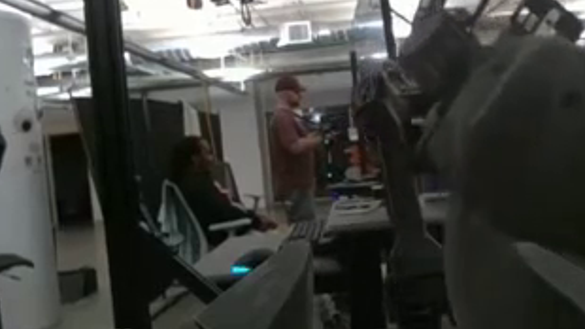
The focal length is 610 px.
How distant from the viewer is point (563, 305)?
7.9cm

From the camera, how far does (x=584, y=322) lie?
0.074 m

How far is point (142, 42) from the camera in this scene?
4.995 meters

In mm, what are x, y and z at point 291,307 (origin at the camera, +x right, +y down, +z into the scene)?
(0, 19, 84)

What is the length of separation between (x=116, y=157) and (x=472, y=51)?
463 mm

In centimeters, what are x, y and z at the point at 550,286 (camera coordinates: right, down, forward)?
(3.6, 1.7, 8.3)

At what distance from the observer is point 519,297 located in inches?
3.77

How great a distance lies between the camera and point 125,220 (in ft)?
2.530

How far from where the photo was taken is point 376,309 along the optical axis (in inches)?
46.78

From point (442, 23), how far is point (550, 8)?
0.317 feet

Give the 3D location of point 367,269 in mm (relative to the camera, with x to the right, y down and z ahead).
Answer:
(149, 205, 1198)

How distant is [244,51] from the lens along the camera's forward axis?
4999mm

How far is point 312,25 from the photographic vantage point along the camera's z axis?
4.946 metres

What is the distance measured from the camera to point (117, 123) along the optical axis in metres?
0.760

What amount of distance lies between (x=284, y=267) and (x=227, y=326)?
2.1 cm
